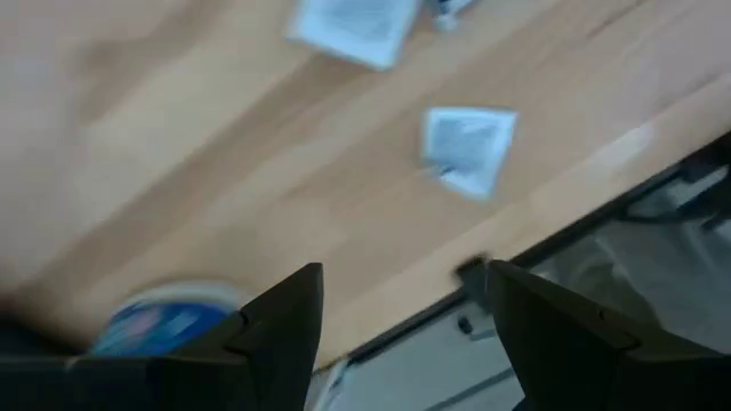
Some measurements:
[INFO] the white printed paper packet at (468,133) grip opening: 5 centimeters.
